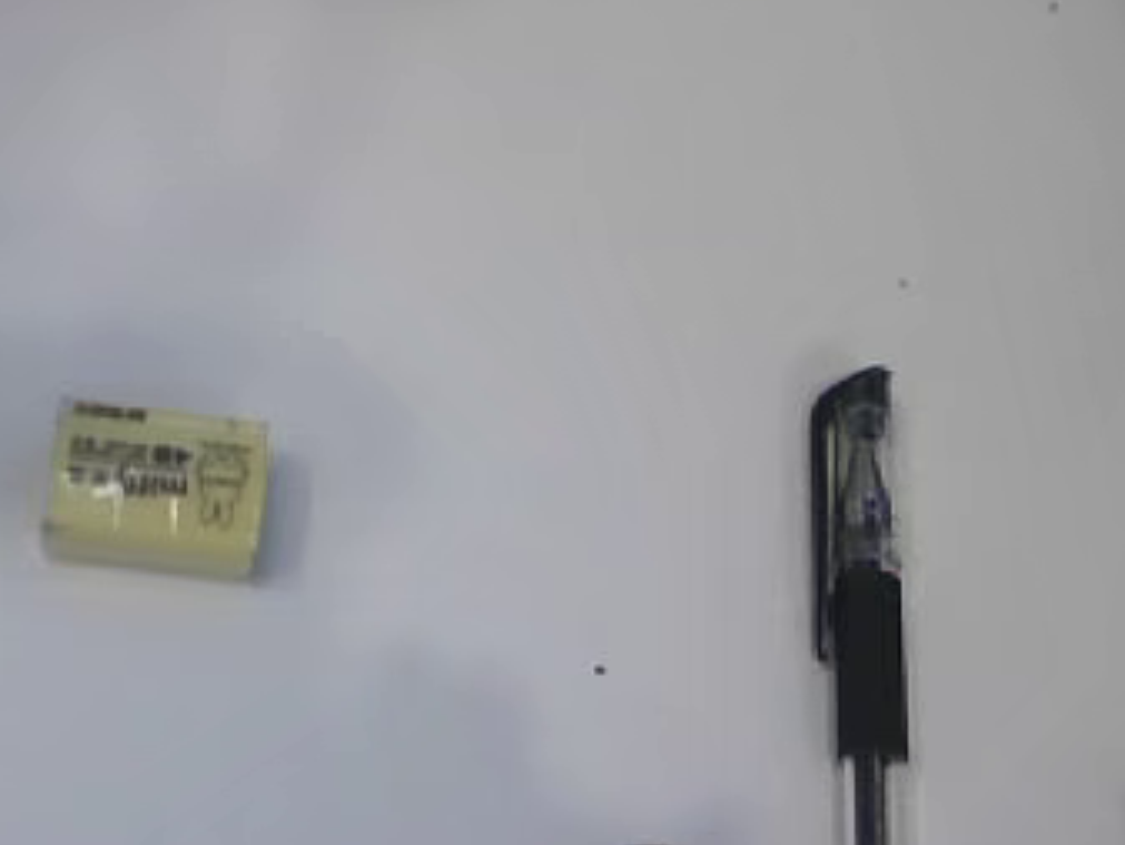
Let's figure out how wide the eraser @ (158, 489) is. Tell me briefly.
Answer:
To grasp the eraser @ (158, 489), the gripper must open about 31 mm.
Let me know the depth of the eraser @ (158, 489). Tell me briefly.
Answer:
The distance between the lens and the eraser @ (158, 489) is 242 mm.
